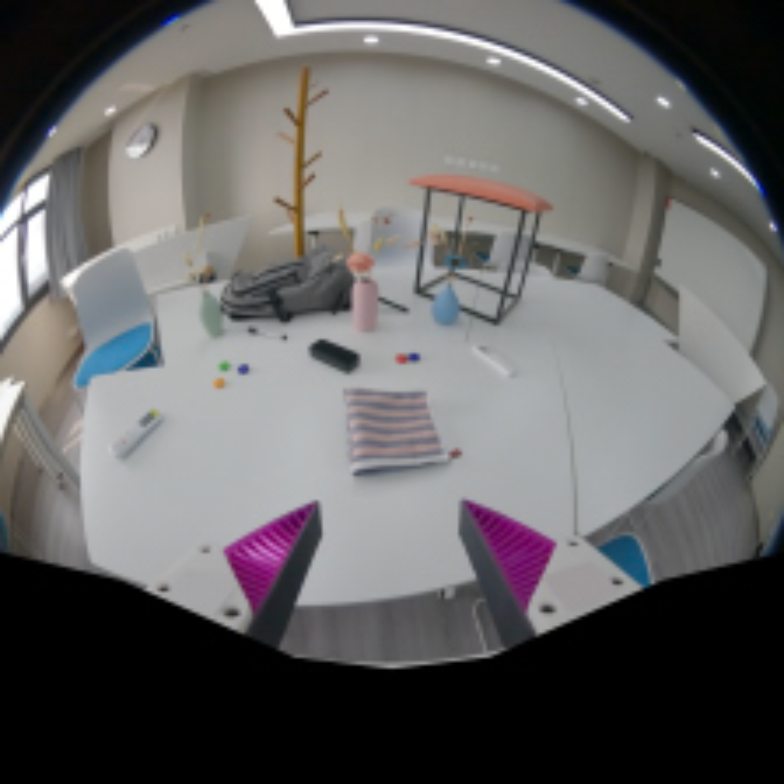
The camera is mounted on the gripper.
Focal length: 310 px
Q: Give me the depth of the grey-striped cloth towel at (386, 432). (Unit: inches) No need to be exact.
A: 23
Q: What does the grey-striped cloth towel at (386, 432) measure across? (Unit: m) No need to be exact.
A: 0.17
